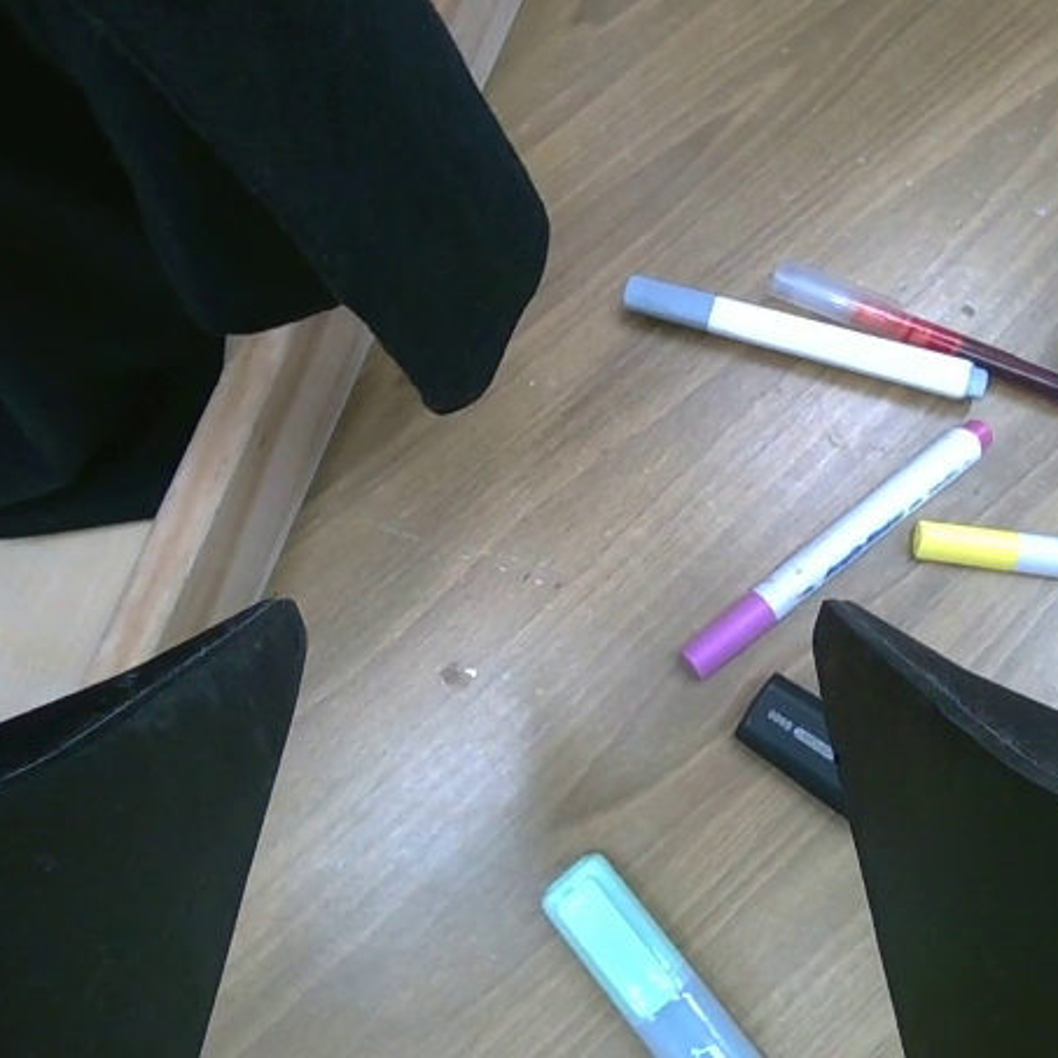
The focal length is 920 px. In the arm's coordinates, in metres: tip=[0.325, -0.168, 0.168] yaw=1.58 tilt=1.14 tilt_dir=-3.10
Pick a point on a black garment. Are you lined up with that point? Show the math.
Black garment: pixel (124, 152)
Spot straight below the gripper: (612, 690)
Gap right in the image ~ -0.085 m
Gap up in the image ~ 0.094 m
Image right, in the arm's axes = (cos(yaw), sin(yaw)) = (cos(1.58), sin(1.58)) = (-0.009, 1.000)
Image up, in the arm's axes = (-sin(yaw), cos(yaw)) = (-1.000, -0.009)
Move = gap right * image right + gap up * image up = -0.085 * (-0.009, 1.000) + 0.094 * (-1.000, -0.009) = (-0.093, -0.086) m
Goal = tip + move = (0.325, -0.168) + (-0.093, -0.086) = (0.232, -0.254) m
Length of the move = sqrt((-0.093)**2 + (-0.086)**2) = 0.127 m
Lined up (within 0.02 m)? 0.127 >= 0.02, so no
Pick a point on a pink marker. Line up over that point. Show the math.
Pink marker: pixel (958, 449)
Spot straight below the gripper: (612, 690)
Gap right in the image ~ 0.113 m
Gap up in the image ~ 0.073 m
Image right, in the arm's axes = (cos(yaw), sin(yaw)) = (cos(1.58), sin(1.58)) = (-0.009, 1.000)
Image up, in the arm's axes = (-sin(yaw), cos(yaw)) = (-1.000, -0.009)
Move = gap right * image right + gap up * image up = 0.113 * (-0.009, 1.000) + 0.073 * (-1.000, -0.009) = (-0.074, 0.112) m
Goal = tip + move = (0.325, -0.168) + (-0.074, 0.112) = (0.251, -0.056) m
Length of the move = sqrt((-0.074)**2 + 0.112**2) = 0.134 m
Lined up before the move (within 0.02 m)? 0.134 >= 0.02, so no
